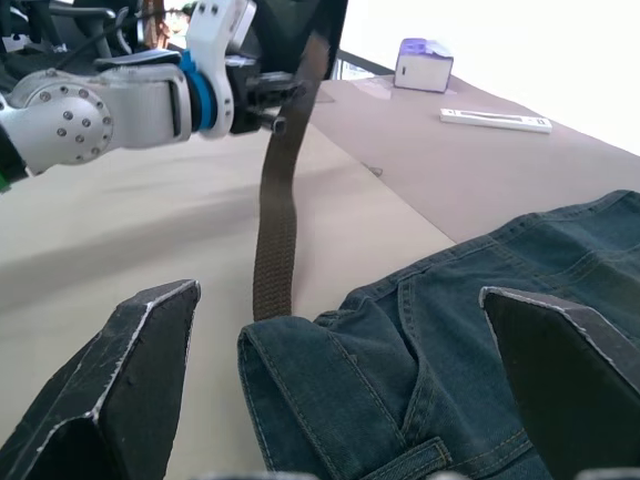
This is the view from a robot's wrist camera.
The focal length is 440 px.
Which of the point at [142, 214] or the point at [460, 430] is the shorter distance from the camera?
the point at [460, 430]
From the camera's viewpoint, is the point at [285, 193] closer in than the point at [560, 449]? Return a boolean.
false
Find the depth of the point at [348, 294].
32.7 centimetres
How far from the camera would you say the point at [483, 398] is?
26.0 centimetres
